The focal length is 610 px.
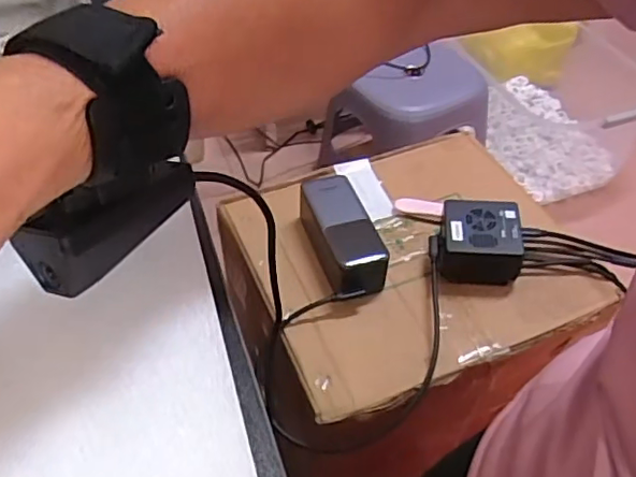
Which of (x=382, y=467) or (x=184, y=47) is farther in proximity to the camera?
(x=382, y=467)

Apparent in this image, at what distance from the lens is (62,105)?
180 millimetres

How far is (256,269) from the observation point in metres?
0.648

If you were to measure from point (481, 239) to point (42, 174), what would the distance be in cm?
48.4

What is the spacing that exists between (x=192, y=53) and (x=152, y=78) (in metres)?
0.019

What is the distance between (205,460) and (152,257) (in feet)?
0.317

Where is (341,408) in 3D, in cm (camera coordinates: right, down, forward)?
(2.0, 14.6, 52.7)

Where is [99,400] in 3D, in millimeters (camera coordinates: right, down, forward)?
(-81, 60, 231)

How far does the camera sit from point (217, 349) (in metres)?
0.243

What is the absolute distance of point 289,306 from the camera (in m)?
0.587

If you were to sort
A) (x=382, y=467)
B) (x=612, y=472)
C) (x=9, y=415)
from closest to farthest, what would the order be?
(x=9, y=415) → (x=612, y=472) → (x=382, y=467)

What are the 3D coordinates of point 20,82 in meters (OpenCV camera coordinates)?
(-0.085, -0.045, 0.179)

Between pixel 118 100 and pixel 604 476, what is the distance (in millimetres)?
260

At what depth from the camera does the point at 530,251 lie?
628 mm

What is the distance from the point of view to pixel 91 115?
18.7 centimetres

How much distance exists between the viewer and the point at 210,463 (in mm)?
214

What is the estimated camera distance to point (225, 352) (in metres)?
0.243

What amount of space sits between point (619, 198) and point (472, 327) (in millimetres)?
1000

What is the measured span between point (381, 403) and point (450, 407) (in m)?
0.104

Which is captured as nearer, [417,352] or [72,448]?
[72,448]

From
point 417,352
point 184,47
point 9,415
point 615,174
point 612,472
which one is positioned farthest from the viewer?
point 615,174

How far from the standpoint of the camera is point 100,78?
182 mm
